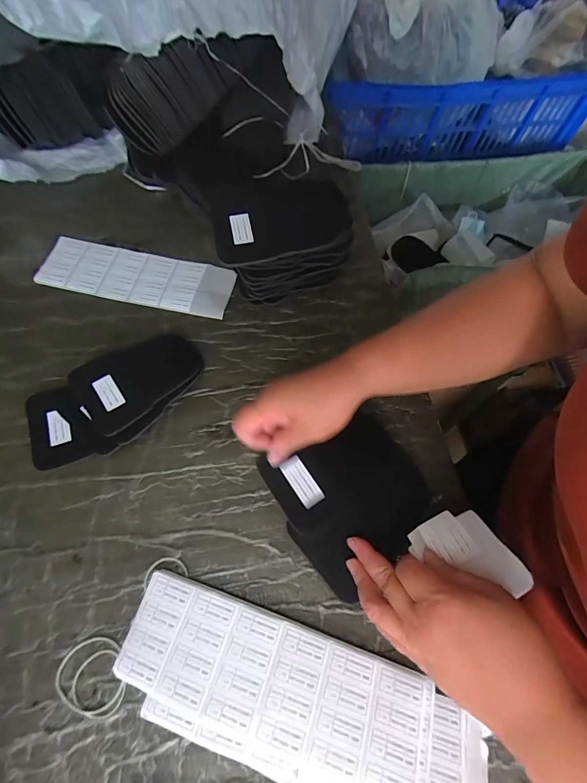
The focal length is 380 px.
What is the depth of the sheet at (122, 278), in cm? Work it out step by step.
Edge pixels: (45, 259), (231, 296)
Real span ≈ 25.3 cm
Apparent span = √((231 - 45)² + (296 - 259)²) = 190 px
Distance = focal length × real span / apparent span = 380 × 25.3 / 190 = 50.6 cm
